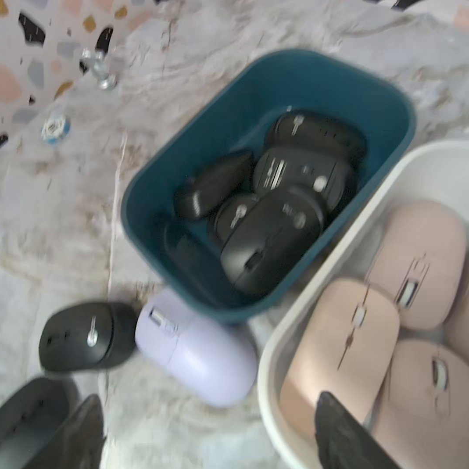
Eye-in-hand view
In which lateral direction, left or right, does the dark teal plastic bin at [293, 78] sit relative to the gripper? It's right for the dark teal plastic bin at [293, 78].
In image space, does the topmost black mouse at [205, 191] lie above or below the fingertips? The topmost black mouse at [205, 191] appears above the fingertips in the picture.
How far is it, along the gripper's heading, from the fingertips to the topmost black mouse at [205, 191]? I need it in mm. Looks like 195 millimeters.
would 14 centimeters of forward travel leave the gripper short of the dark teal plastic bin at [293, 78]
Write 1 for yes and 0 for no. 1
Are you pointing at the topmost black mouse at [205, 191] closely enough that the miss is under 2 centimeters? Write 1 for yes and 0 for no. 1
